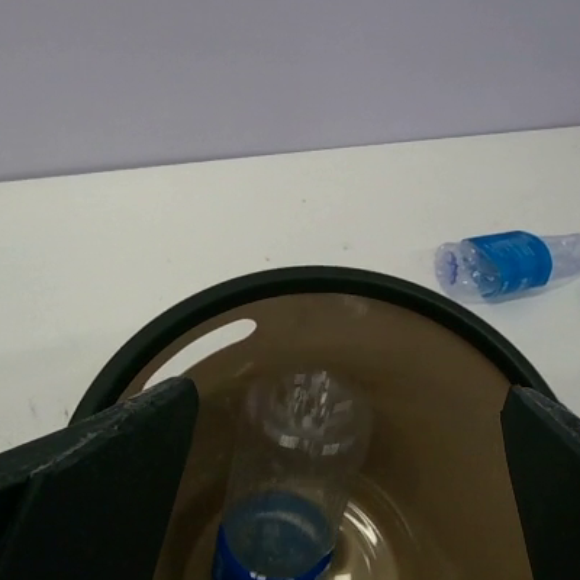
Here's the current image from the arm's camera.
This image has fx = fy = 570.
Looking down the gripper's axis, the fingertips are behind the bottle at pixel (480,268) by 32.4 cm.
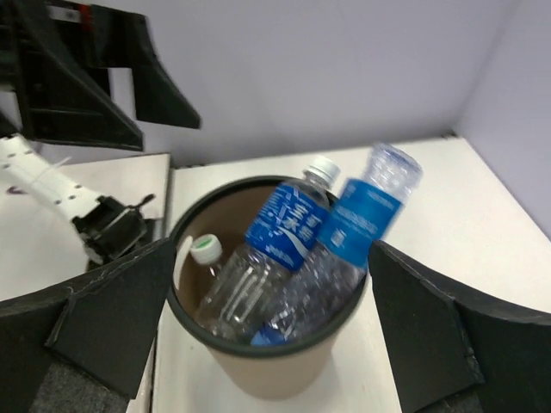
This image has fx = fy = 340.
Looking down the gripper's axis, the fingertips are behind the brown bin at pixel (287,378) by 0.7 cm.
